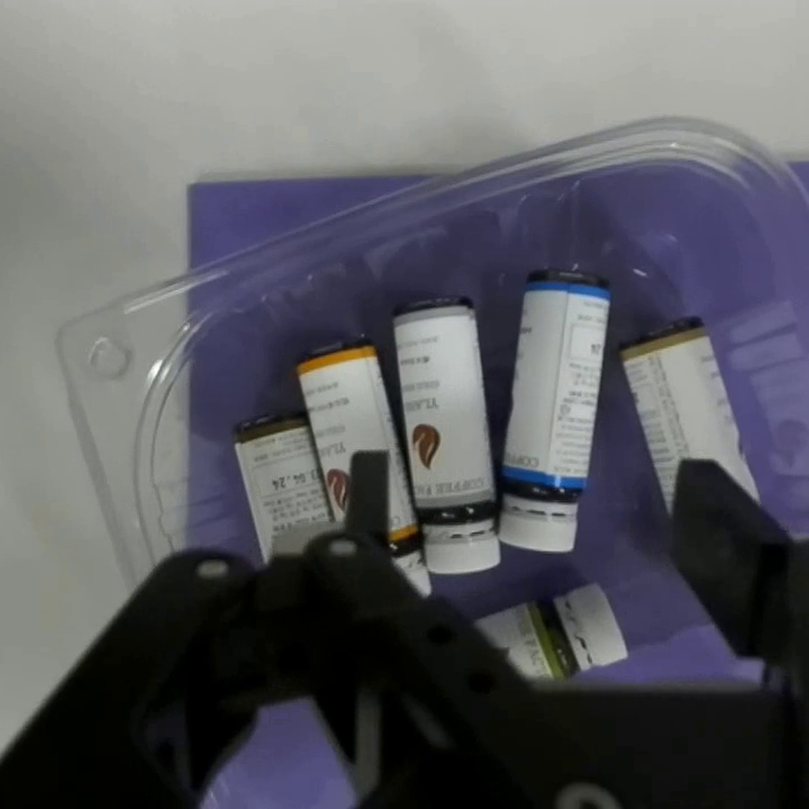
Moving the blue-banded bottle at pixel (556, 381) horizontally to reach the gold-banded bottle at pixel (679, 394): right or left?
Answer: right
With the gold-banded bottle at pixel (679, 394) as the goal, is the required motion of the grey-banded bottle at pixel (451, 371) to the left or to the right in the image?
Answer: right
Is the 5 cm opening of the gripper too small for the grey-banded bottle at pixel (451, 371)? (Y/N)
Answer: N
To reach the blue-banded bottle at pixel (556, 381), does the orange-banded bottle at pixel (345, 417) need to go left or right, judging by the image?
Answer: right
